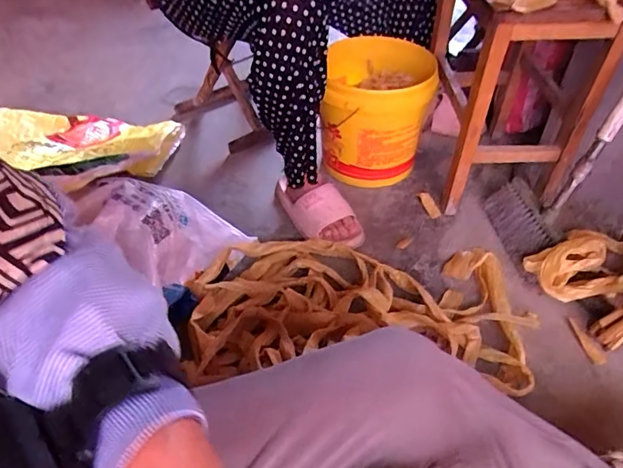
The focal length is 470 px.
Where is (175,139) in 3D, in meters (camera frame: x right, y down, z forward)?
(-0.319, -0.222, 1.097)

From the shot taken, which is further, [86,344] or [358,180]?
[358,180]

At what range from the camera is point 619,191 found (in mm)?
914

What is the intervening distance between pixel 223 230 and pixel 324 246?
0.191m

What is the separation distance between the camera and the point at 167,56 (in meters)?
1.646

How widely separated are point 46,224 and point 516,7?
69.4 centimetres

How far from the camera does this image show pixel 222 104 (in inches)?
48.53

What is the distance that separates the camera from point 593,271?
0.820 metres

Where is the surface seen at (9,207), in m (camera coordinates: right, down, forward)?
(-0.159, -0.014, 0.246)

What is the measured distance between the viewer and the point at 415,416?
0.353m

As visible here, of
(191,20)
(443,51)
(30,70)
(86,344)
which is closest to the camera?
(86,344)

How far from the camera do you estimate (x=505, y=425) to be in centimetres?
42.8

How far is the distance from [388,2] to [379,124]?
1.054ft

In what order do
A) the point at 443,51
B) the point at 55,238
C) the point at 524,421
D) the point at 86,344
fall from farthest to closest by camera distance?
the point at 443,51 > the point at 524,421 > the point at 55,238 > the point at 86,344

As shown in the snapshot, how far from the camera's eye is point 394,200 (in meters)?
1.019

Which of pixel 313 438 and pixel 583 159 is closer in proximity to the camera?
pixel 313 438

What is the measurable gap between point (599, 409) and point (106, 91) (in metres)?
1.412

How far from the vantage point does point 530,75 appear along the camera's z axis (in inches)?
41.63

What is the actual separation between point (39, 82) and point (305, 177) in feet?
3.447

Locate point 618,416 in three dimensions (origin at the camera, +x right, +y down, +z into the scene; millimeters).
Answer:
(450, 267, 684)

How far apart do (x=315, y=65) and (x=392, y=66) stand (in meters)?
0.374

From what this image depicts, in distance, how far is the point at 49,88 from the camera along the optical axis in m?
1.407

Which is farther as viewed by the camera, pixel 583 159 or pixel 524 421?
pixel 583 159
